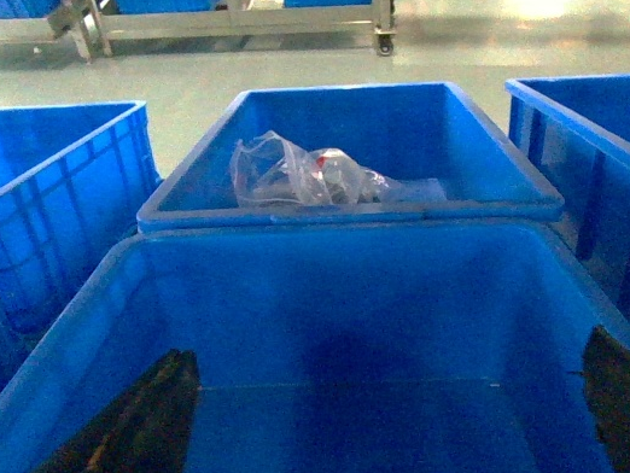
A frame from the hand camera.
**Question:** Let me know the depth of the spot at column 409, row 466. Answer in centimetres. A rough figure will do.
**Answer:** 36 cm

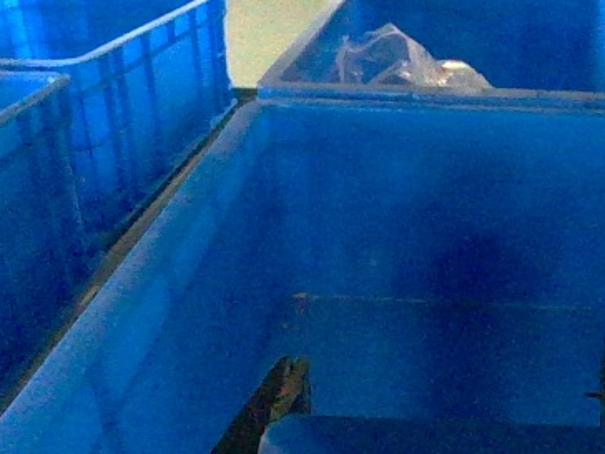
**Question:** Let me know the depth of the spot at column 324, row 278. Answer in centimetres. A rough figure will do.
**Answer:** 51 cm

